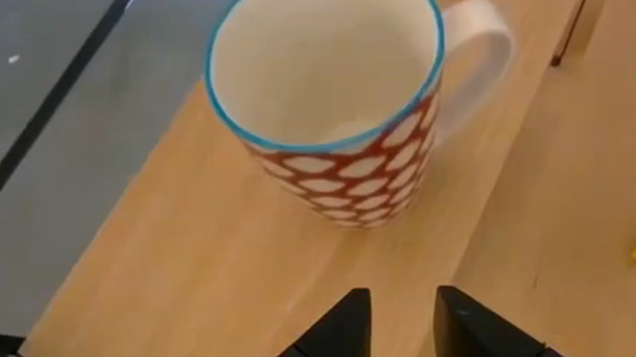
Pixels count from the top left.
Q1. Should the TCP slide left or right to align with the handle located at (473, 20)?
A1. right

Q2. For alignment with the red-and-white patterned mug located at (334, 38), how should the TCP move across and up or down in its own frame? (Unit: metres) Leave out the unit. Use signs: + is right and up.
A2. [-0.020, 0.064]

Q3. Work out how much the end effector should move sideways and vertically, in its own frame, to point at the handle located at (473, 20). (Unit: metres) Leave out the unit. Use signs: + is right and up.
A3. [0.031, 0.069]

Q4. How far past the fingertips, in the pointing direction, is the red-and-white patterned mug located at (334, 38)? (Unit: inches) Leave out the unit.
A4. 4.0

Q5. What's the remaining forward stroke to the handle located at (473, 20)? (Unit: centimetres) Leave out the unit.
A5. 9.0

